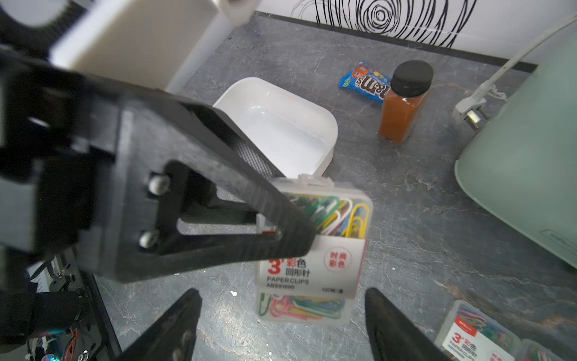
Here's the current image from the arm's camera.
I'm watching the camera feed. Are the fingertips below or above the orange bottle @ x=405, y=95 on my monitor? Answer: Below.
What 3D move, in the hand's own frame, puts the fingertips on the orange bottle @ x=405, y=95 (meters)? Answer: Right: 0.147m, up: 0.064m, forward: 0.200m.
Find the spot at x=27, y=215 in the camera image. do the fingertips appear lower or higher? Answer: Lower.
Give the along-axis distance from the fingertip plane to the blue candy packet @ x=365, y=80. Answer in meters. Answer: 0.335m.
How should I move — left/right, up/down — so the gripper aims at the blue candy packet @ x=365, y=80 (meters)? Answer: Right: 0.145m, up: 0.075m.
